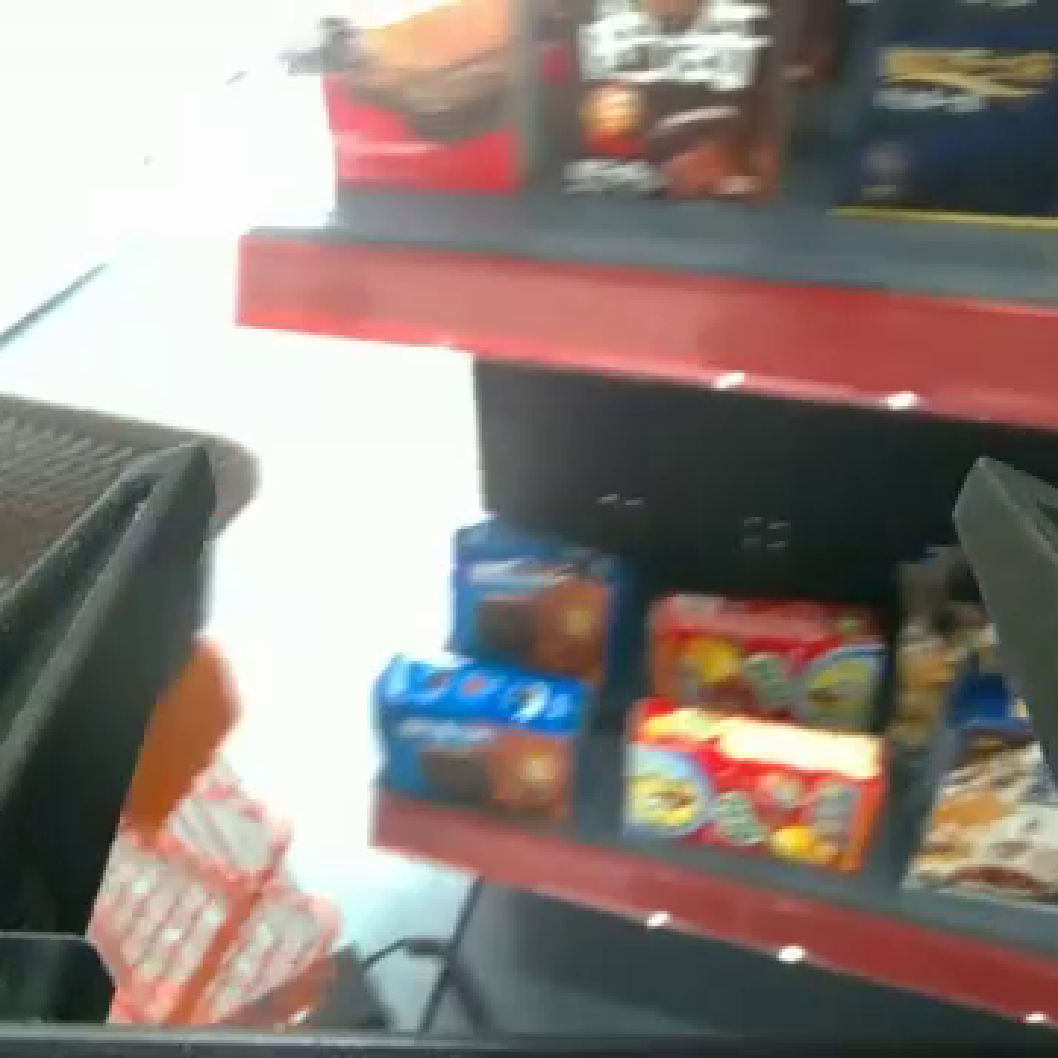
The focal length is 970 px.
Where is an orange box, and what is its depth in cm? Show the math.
Location: (753, 783)
Edges: (626, 764), (881, 807)
Apparent size = √((881 − 626)² + (807 − 764)²) = 259 px
True size ≈ 15.2 cm
Depth = focal length × true size ÷ apparent size = 970 × 15.2 ÷ 259 = 56.9 cm
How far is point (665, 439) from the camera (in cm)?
69.2
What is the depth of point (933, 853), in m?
0.571
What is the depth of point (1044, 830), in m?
0.541
